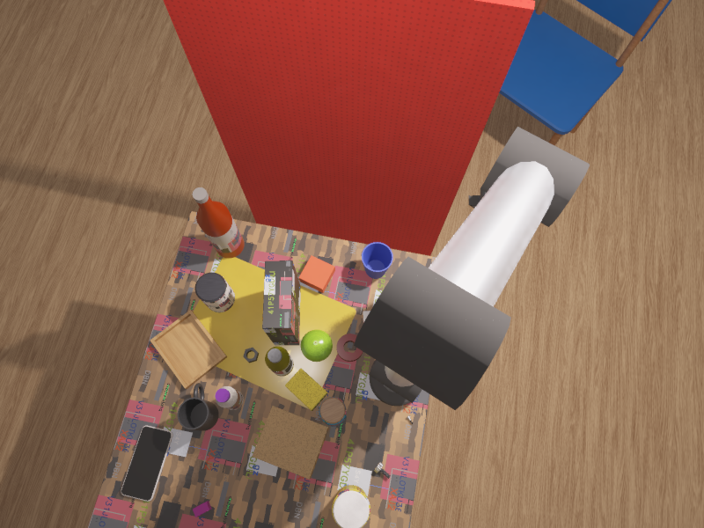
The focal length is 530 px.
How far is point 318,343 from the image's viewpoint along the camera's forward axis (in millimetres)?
1256

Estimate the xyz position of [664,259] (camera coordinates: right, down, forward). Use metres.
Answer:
(1.347, -0.021, 2.300)

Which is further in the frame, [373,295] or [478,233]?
[373,295]

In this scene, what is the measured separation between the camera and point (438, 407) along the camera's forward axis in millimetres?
2095

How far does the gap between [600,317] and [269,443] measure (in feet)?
5.232

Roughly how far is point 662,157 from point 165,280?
7.527 feet

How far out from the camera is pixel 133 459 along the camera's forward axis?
1233 millimetres

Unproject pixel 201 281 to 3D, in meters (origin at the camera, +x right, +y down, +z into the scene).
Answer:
(-0.357, 0.041, 1.265)

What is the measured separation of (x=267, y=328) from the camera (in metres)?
1.138

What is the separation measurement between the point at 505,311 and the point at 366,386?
111.1cm

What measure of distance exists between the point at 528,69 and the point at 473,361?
6.267 ft

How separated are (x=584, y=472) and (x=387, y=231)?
117.5 centimetres

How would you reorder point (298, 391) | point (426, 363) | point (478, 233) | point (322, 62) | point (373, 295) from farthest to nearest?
point (373, 295) → point (298, 391) → point (322, 62) → point (478, 233) → point (426, 363)

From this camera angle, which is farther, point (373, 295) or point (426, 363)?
point (373, 295)

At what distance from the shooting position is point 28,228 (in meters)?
2.336

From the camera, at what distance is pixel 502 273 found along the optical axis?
0.547m

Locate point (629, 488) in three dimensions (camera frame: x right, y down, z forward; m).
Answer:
(1.041, 0.843, 2.002)

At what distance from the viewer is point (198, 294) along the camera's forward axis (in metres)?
1.254

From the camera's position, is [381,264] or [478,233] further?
[381,264]

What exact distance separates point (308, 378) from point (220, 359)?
0.221m

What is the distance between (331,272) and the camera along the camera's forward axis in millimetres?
1354

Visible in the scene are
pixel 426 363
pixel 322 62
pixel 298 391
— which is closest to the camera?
pixel 426 363

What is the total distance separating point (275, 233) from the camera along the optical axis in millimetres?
1425
